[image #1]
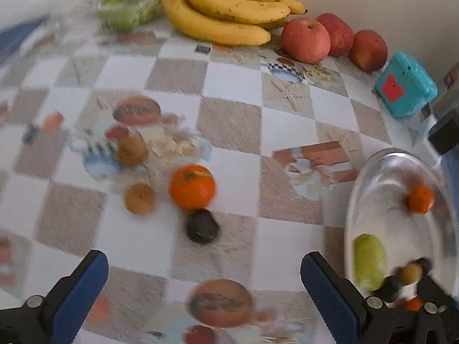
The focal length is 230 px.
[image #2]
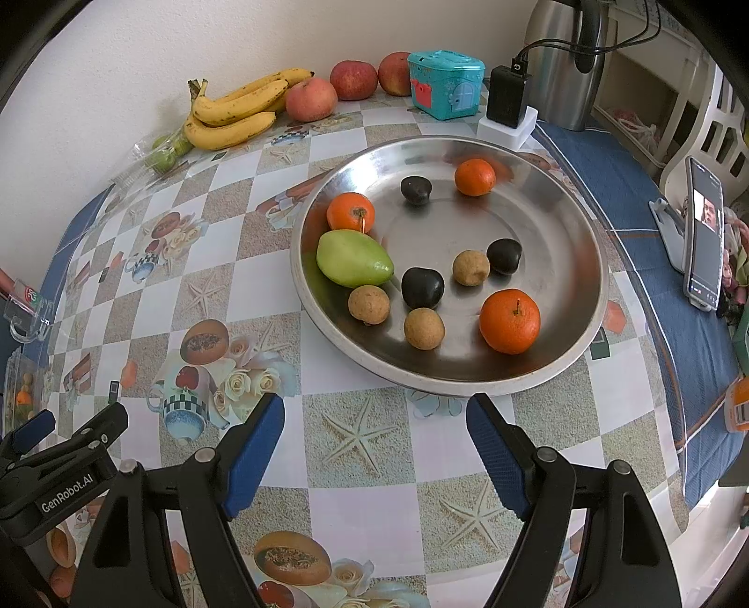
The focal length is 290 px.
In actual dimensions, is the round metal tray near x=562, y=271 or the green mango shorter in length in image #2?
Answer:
the green mango
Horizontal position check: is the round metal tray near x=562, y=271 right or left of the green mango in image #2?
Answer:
right
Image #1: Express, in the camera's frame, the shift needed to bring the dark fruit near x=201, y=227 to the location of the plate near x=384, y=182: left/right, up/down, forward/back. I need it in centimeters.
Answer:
21.3 cm right, 3.4 cm up, 4.2 cm forward
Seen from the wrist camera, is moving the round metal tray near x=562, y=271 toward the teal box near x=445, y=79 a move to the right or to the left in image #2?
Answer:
left
